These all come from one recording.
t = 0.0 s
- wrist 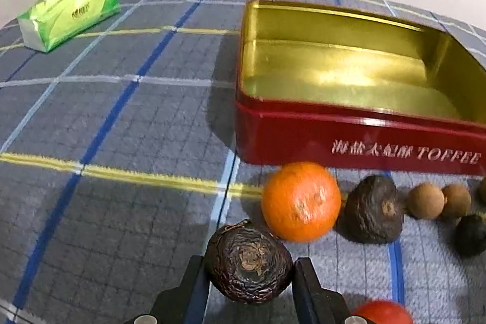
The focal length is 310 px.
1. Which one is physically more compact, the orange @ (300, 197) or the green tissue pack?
the orange
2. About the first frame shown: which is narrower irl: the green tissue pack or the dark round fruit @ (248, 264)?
the dark round fruit
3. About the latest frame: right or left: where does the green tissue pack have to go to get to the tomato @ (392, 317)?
right
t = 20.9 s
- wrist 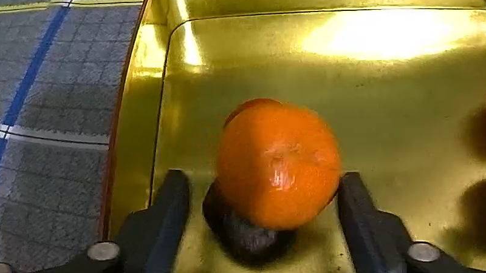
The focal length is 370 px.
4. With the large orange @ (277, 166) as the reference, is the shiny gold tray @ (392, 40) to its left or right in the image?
right
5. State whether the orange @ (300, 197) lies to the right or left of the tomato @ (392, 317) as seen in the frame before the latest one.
left
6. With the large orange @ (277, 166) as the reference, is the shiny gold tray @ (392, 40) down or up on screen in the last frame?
up
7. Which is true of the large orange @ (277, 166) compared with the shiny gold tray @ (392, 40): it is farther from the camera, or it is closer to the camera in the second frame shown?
closer
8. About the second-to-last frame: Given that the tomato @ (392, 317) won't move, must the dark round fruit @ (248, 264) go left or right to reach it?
right
